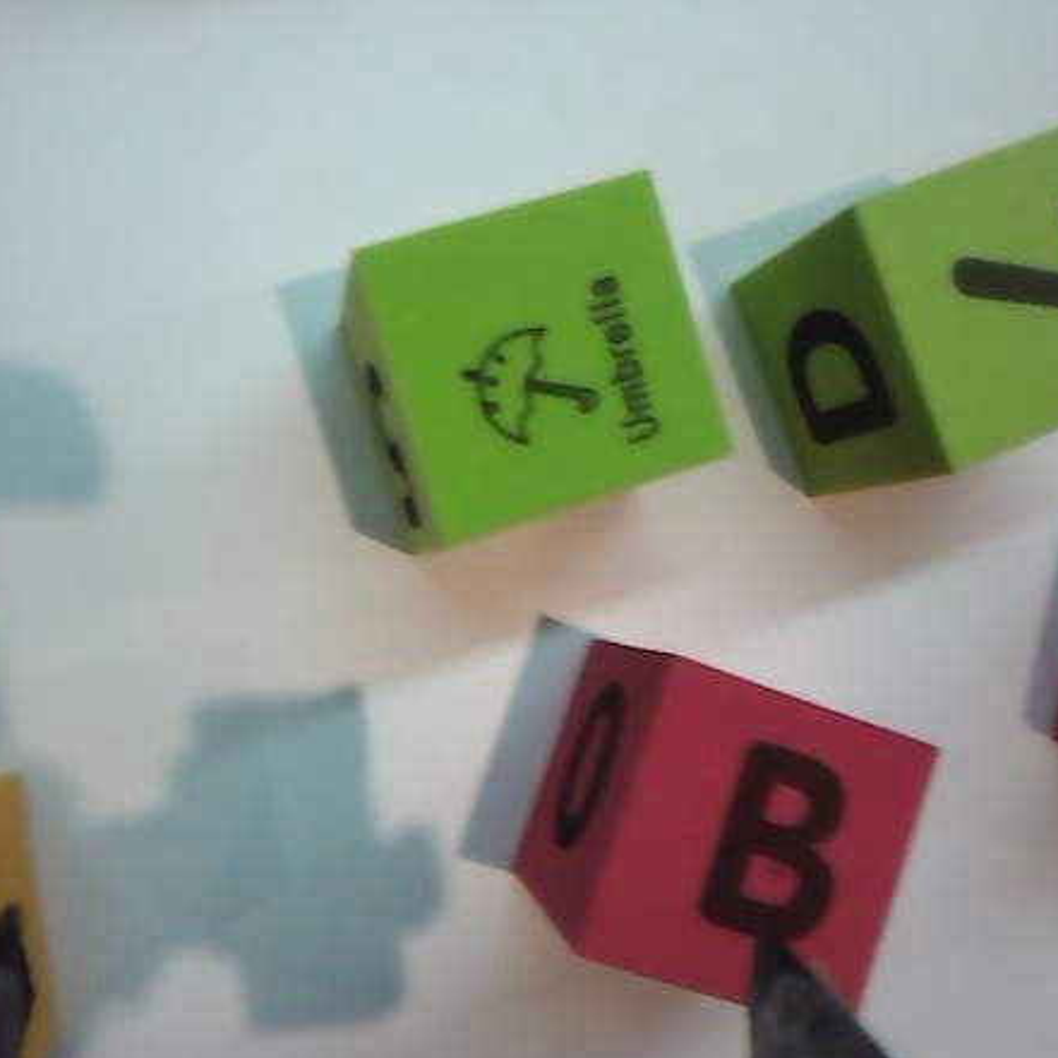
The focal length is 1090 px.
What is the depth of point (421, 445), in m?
0.17
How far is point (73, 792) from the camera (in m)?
0.21
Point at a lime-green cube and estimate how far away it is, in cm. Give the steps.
Pixel: (521, 339)
Endpoints: (486, 216), (571, 504)
Size in pixels = √((571 - 486)² + (504 - 216)²) = 300 px
Actual size ≈ 4.8 cm
Depth = focal length × actual size / size in pixels = 1090 × 4.8 / 300 = 17.4 cm
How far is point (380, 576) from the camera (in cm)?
22.0
